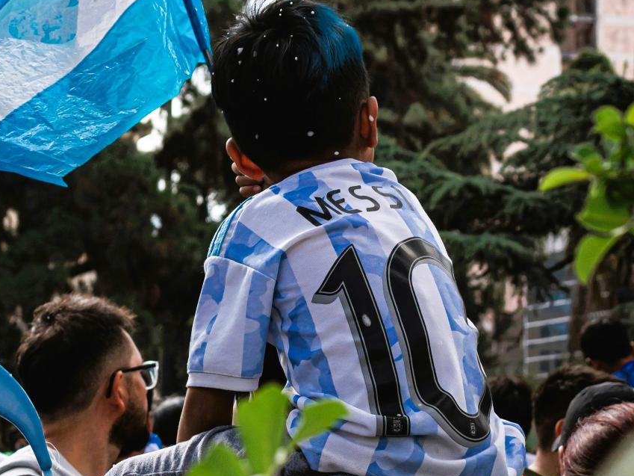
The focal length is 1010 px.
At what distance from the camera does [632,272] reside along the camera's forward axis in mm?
11716

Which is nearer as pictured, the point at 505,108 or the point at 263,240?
the point at 263,240

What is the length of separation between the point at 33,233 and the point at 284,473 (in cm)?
1158

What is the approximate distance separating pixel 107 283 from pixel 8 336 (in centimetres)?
163

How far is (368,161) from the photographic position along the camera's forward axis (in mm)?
1717

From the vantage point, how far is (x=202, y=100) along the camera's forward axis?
16696 millimetres

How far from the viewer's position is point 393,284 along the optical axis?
1480mm

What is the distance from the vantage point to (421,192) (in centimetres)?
1113

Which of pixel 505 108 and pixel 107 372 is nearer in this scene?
pixel 107 372

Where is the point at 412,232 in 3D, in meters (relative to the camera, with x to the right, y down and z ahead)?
(0.15, -0.01, 1.59)

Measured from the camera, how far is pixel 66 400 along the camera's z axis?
9.20ft

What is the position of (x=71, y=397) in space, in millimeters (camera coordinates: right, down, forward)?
(-690, 447, 2806)

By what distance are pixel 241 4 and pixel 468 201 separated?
528 centimetres

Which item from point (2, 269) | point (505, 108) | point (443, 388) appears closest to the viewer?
point (443, 388)

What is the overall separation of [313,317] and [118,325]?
1.61 metres

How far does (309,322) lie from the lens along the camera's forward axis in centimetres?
146

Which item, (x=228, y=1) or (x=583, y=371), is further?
(x=228, y=1)

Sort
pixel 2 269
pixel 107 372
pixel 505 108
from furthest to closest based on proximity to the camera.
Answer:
pixel 505 108, pixel 2 269, pixel 107 372

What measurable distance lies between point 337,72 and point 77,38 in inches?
33.6

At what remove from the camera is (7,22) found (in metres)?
2.21

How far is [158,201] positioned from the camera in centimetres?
1307

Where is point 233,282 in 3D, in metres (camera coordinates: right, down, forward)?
(-0.12, 0.07, 1.50)

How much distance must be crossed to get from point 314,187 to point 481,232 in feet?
32.5
